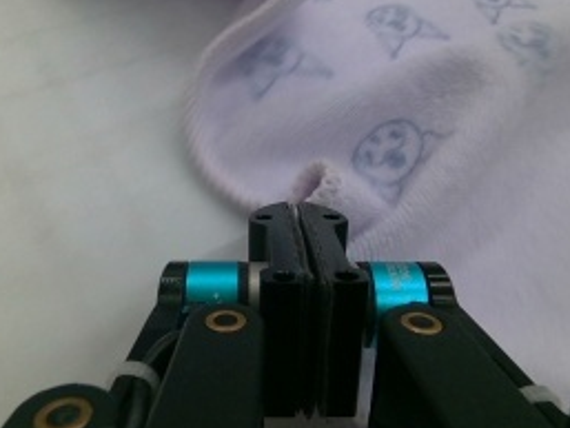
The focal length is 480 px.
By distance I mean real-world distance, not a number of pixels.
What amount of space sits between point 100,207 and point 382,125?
0.08 meters

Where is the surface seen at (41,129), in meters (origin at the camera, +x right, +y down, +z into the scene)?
(-0.066, -0.023, 0.126)

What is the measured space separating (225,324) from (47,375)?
4.7 centimetres

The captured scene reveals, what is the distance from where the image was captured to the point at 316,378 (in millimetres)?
81

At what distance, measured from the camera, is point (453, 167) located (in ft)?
0.42

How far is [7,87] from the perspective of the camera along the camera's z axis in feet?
0.43

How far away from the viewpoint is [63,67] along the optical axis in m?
0.14

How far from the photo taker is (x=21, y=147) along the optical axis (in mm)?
121

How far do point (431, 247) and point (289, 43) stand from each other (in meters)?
0.08

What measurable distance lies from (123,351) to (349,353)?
0.162 ft

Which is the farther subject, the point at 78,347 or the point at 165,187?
the point at 165,187

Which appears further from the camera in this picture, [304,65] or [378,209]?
[304,65]

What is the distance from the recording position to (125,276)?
108 millimetres

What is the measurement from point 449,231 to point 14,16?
0.15 m

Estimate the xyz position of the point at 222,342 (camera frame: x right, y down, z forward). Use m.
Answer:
(-0.009, 0.018, 0.066)

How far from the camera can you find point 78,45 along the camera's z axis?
0.480 feet

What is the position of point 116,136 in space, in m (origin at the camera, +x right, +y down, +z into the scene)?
(-0.047, -0.021, 0.130)

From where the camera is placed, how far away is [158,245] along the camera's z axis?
11.4cm

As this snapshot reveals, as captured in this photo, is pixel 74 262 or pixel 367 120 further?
pixel 367 120

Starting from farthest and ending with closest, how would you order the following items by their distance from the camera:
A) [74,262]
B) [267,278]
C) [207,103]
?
[207,103], [74,262], [267,278]

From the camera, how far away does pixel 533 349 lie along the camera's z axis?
0.347ft

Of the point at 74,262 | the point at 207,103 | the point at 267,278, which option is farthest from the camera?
the point at 207,103

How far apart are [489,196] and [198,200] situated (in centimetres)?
7.9
